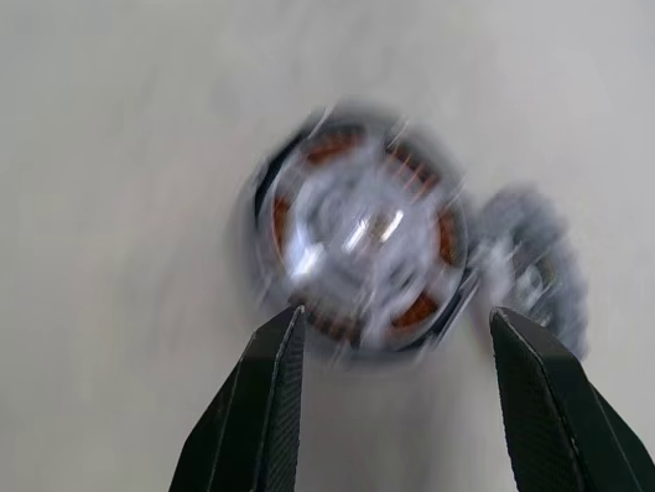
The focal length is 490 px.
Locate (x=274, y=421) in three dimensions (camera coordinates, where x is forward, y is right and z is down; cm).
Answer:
(7.1, -0.8, 2.6)

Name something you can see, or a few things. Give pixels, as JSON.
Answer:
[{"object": "motor housing", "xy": [363, 241]}]

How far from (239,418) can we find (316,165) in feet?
0.333

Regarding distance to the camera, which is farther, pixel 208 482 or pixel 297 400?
pixel 297 400

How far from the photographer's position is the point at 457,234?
16.9cm

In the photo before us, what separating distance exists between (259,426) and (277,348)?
1.8 centimetres

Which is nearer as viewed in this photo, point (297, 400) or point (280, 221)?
point (297, 400)

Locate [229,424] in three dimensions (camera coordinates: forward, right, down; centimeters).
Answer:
(7.0, -1.4, 2.6)

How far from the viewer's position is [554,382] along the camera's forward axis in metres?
0.074

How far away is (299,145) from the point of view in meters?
0.162

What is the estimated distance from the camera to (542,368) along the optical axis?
3.01 inches

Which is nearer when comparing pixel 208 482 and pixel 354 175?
pixel 208 482

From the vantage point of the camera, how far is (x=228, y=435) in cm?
6.9

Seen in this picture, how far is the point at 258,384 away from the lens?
76 mm

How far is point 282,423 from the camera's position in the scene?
7.7cm

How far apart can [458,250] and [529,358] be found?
0.089 metres

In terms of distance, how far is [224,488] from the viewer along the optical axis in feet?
0.203

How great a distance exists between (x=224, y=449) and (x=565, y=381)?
5.2cm
